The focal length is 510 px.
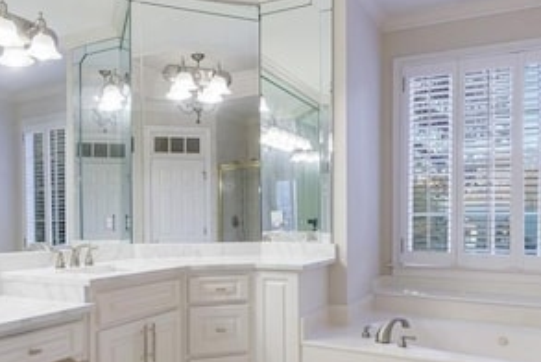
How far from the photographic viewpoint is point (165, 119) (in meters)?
3.07

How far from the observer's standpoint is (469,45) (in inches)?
144

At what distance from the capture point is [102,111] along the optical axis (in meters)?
2.80

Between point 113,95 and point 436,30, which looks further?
point 436,30

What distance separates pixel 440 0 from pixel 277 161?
1536mm

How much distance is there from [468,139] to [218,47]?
1.80 m

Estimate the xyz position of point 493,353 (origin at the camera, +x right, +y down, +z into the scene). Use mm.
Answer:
(1306, 1032, 3042)

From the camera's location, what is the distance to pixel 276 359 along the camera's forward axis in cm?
267

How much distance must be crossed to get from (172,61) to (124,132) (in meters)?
0.54

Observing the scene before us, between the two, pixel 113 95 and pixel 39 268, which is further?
pixel 113 95

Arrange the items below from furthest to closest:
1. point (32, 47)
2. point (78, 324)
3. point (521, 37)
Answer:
point (521, 37) > point (32, 47) > point (78, 324)

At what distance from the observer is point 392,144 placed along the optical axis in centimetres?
378

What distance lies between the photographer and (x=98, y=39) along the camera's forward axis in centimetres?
277

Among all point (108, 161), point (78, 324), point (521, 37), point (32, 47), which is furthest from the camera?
point (521, 37)

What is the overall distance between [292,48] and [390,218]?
1413 mm

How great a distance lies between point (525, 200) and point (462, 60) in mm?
1035

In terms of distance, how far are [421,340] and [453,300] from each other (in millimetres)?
366

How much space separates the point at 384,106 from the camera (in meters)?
3.82

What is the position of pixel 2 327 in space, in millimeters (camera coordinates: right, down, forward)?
(-909, 498, 1608)

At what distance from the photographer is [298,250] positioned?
313 cm

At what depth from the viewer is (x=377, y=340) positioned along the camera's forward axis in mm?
2666

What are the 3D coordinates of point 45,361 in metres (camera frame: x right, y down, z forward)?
(-0.84, 0.67, 1.77)

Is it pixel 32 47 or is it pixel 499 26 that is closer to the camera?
pixel 32 47
